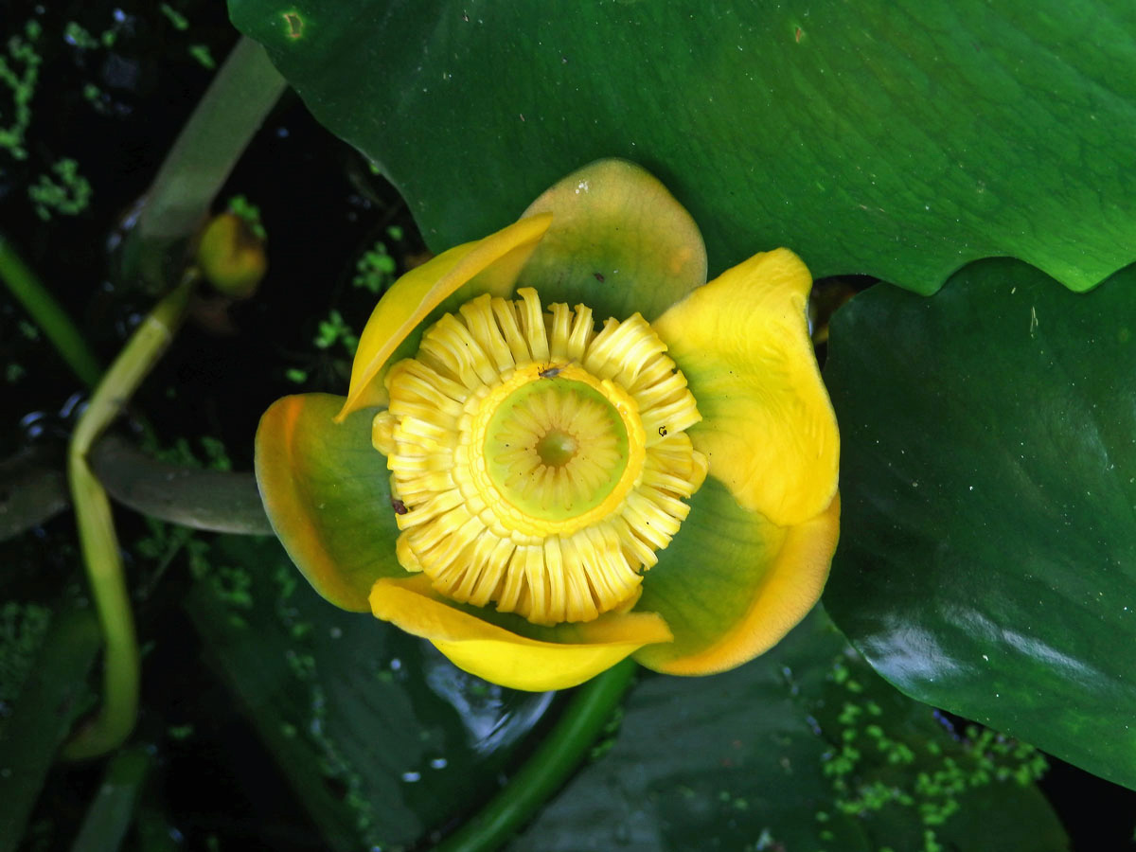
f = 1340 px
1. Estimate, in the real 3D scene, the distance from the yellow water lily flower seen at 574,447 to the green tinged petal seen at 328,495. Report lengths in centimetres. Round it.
3 centimetres.
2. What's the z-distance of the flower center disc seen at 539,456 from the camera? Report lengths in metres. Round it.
0.14 metres.
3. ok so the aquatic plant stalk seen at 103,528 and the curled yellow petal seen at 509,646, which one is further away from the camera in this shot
The aquatic plant stalk.
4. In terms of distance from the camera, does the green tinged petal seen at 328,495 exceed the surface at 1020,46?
Yes.
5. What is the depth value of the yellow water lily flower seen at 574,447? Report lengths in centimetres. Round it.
14 centimetres.
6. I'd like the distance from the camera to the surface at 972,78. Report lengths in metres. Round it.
0.13 metres.
